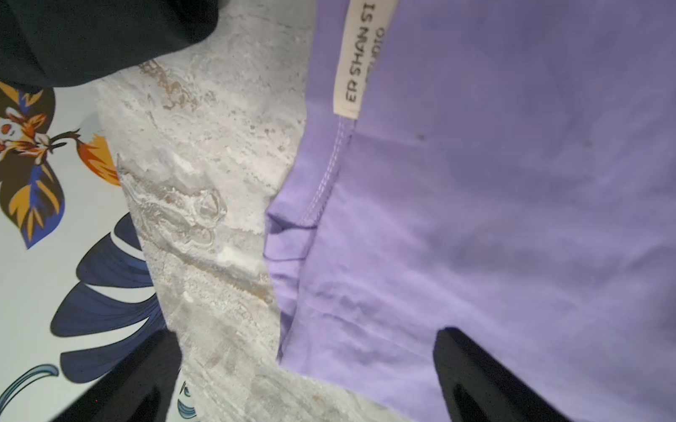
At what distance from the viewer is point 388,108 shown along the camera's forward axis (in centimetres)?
10.3

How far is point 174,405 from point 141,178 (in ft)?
1.07

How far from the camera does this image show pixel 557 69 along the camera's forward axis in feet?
0.27

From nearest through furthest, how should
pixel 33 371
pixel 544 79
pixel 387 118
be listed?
pixel 544 79, pixel 387 118, pixel 33 371

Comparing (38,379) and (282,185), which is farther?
(38,379)

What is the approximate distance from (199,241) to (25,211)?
145 mm

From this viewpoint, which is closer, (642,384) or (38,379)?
(642,384)

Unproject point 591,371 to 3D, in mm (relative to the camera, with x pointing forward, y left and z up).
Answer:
(118, -90, -53)

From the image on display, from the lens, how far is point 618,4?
0.07 m

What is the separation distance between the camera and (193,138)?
0.15 m

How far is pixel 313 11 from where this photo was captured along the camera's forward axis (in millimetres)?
98

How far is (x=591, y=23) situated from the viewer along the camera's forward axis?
7.6cm

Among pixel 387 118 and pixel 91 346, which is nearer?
pixel 387 118

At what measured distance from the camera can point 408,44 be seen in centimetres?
9.2

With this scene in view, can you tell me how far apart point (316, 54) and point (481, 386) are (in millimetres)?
110

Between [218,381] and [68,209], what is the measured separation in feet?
0.64

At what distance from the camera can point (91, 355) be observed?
10.15 inches

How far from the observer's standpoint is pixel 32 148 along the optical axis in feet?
0.61

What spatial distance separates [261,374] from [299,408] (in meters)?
0.04

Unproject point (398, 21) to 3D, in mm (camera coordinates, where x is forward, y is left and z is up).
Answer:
(90, -19, 58)

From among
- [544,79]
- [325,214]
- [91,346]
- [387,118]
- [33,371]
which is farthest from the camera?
[91,346]

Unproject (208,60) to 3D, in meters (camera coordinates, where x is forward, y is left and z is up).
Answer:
(0.123, 0.061, 0.067)

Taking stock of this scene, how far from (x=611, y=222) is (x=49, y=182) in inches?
13.01
